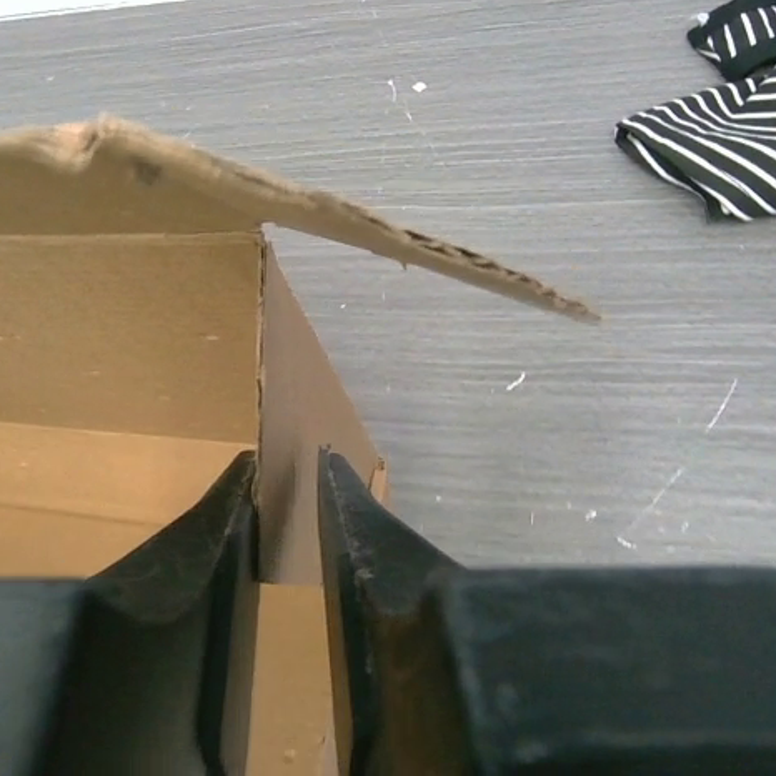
- end effector tip to the cloth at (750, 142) distance: 324 mm.
